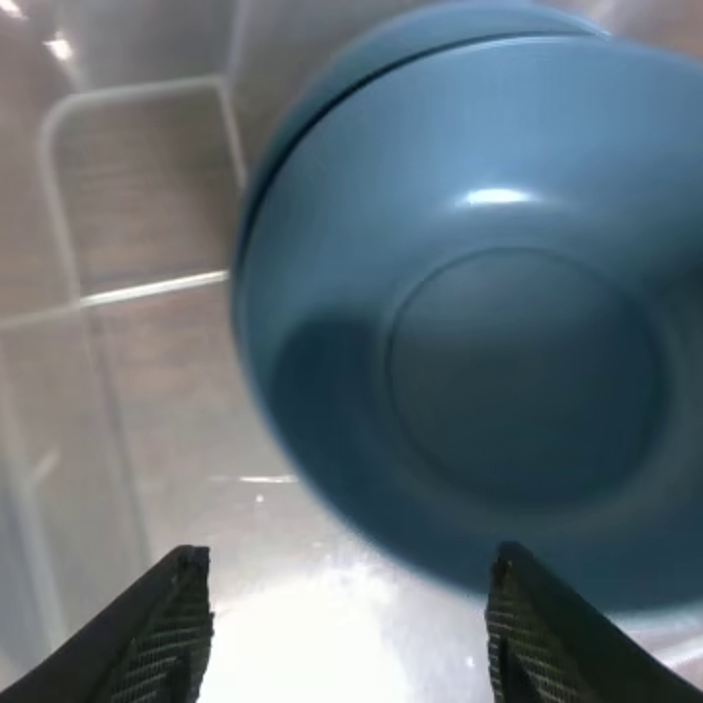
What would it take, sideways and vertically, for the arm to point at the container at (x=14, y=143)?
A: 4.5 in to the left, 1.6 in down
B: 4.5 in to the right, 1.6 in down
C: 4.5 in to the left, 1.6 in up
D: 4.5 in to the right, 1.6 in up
C
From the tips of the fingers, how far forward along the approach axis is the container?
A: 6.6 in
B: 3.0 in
A
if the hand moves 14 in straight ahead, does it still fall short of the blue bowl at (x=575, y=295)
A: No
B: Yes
A
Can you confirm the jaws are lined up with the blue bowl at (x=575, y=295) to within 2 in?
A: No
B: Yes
A
